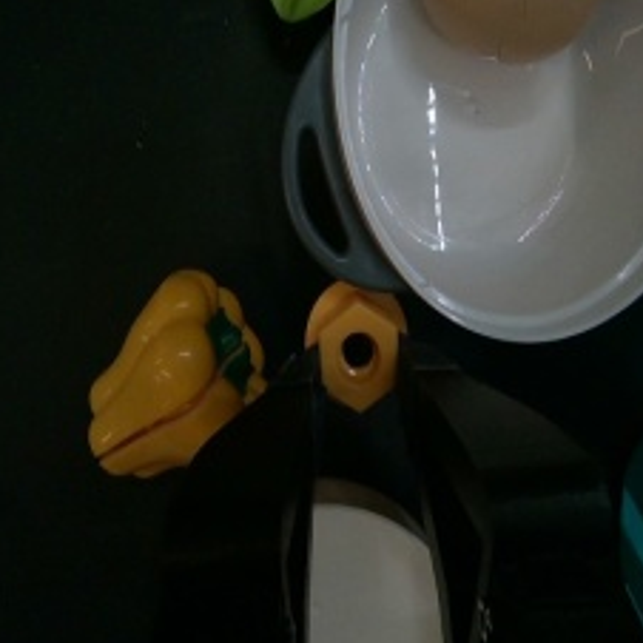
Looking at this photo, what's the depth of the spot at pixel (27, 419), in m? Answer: 0.182 m
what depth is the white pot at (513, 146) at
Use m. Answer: 0.169 m
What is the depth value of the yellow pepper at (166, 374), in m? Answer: 0.140 m
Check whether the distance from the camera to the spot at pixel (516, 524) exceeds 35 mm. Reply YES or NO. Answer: YES
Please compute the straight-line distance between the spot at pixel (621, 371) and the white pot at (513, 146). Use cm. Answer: 9.1 cm
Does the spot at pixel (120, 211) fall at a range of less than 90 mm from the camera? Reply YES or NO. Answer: NO
